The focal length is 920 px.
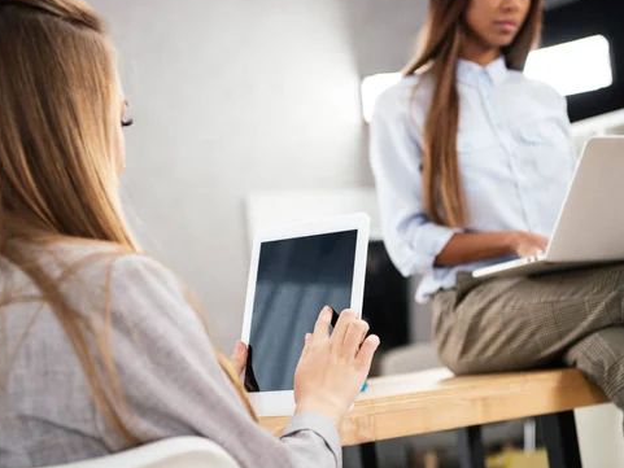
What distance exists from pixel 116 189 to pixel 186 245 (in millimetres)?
3215

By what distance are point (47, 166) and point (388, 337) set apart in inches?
152

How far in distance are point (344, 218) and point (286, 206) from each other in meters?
3.10

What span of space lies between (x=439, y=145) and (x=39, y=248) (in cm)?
110

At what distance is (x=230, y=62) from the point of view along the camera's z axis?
4.14 metres

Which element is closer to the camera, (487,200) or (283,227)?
(283,227)

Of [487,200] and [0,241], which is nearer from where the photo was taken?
[0,241]

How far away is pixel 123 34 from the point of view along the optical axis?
153 inches

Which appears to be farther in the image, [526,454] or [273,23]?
[273,23]

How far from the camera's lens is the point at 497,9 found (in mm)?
1798

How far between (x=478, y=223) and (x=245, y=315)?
73cm

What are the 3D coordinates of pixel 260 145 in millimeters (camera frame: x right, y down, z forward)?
(-236, -402, 4169)

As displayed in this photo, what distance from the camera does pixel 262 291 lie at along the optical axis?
1.08 metres

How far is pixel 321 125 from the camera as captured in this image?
14.4ft

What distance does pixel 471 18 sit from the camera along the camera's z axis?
181 centimetres

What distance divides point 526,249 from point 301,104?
2894mm

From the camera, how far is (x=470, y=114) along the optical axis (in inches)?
69.3

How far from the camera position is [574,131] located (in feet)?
7.34

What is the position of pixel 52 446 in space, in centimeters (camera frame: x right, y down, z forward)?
(-18, 15, 64)

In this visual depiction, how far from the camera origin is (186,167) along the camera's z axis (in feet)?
13.0

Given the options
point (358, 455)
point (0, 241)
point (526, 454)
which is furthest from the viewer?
point (526, 454)

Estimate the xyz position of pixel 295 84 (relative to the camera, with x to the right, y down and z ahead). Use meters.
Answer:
(-0.08, -0.70, 4.31)

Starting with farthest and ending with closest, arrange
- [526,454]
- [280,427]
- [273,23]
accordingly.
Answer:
[273,23], [526,454], [280,427]
